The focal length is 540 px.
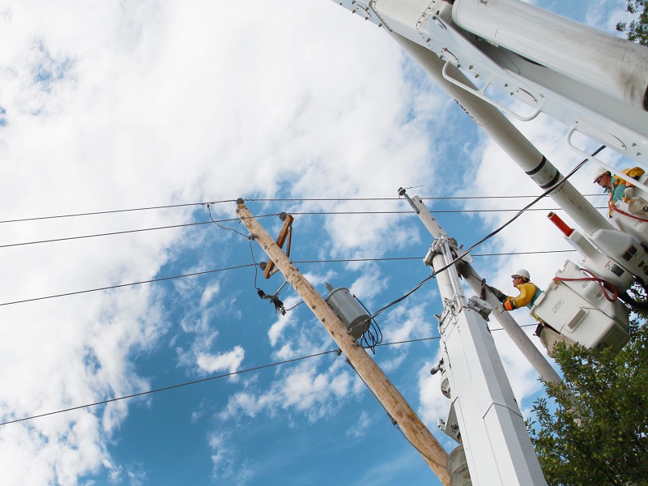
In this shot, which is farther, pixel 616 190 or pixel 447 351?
pixel 616 190

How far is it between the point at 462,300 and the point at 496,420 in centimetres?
155

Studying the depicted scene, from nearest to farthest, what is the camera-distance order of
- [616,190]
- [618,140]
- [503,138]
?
1. [618,140]
2. [503,138]
3. [616,190]

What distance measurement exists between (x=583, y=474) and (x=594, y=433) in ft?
1.45

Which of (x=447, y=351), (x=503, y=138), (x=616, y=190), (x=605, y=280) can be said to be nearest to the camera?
(x=447, y=351)

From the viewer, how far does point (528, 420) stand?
626 cm

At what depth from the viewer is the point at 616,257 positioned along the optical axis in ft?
22.7

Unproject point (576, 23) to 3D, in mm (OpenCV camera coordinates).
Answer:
(1284, -1115, 2746)

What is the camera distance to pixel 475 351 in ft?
13.8

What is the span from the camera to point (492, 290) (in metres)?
7.32

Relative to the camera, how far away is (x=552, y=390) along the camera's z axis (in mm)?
6355

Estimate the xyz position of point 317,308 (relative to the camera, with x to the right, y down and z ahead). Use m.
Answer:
(-0.10, 0.96, 7.92)

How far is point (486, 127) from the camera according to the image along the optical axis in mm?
5688

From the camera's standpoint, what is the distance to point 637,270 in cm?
708

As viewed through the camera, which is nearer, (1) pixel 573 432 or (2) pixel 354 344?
(1) pixel 573 432

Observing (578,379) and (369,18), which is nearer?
(369,18)

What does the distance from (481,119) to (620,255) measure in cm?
291

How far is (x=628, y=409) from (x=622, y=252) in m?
2.10

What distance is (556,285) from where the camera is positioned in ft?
23.6

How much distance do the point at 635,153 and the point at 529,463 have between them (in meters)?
1.94

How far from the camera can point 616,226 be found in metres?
7.64

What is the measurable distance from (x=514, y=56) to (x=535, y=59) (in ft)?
1.92

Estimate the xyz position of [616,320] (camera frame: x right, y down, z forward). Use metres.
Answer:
(3.63, 0.96, 6.71)
